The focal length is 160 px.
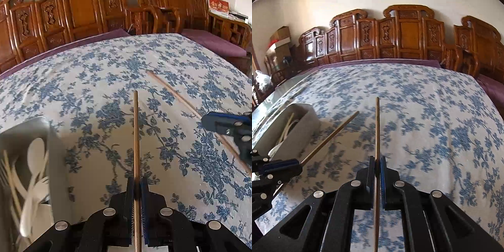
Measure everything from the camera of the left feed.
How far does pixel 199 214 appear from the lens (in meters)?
0.145

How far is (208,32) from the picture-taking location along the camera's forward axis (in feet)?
3.542

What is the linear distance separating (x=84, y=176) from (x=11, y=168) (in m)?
0.118

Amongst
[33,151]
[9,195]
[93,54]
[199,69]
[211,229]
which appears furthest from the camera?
[93,54]

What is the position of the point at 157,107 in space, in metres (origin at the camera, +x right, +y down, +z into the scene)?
(0.055, -0.033, 0.269)

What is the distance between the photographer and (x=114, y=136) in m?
0.234

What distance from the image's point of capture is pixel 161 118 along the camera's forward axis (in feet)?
0.824

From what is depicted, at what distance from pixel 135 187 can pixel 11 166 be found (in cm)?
19.9

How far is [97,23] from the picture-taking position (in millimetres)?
1016

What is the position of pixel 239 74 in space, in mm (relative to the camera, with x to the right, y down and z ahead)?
(340, -169, 360)

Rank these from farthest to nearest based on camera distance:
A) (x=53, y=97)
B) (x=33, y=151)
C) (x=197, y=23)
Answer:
(x=197, y=23), (x=53, y=97), (x=33, y=151)

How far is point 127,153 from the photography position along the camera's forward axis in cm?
21.2

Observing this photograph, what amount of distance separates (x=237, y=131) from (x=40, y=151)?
25.0 cm

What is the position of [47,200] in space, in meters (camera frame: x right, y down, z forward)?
(-0.098, 0.087, 0.156)

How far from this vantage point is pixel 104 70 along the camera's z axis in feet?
1.252

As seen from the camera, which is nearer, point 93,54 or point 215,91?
point 215,91

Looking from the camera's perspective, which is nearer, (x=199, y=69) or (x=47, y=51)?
(x=199, y=69)

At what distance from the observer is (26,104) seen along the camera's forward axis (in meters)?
0.325

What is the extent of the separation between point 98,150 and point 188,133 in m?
0.138

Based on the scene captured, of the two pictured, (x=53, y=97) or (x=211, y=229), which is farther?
(x=53, y=97)

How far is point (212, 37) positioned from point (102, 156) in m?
1.261

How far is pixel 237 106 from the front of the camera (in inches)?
10.32

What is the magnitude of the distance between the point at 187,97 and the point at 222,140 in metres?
0.112
